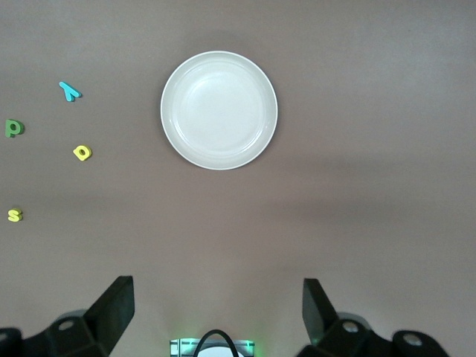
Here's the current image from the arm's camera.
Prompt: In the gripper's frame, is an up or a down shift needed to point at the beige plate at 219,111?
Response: up

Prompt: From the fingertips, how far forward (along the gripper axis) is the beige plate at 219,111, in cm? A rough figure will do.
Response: ~36 cm

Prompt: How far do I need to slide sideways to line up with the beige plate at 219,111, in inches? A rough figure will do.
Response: 1 in left

